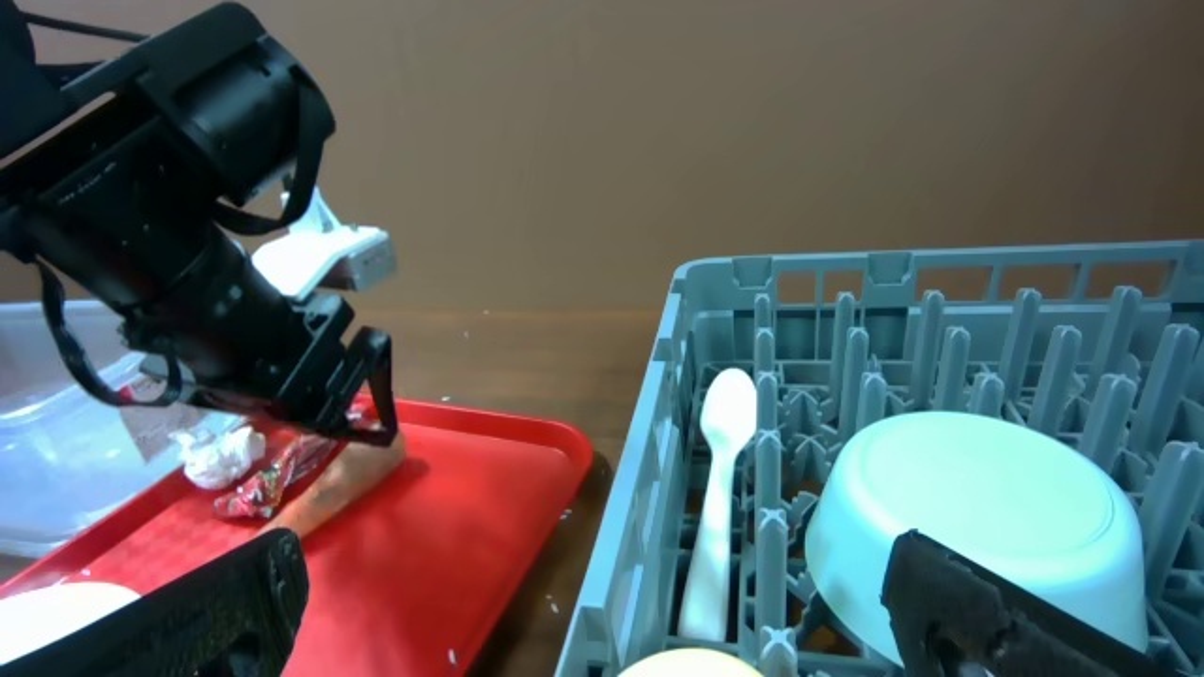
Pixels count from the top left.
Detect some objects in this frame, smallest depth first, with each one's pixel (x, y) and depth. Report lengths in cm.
- white bowl: [1020, 503], 21.2 cm
- red tray: [412, 578], 34.1 cm
- white spoon: [728, 410], 34.2 cm
- gray dish rack: [1093, 348], 38.0 cm
- crumpled red wrapper: [260, 495], 40.2 cm
- crumpled white tissue: [209, 461], 42.3 cm
- clear plastic container: [68, 457], 49.9 cm

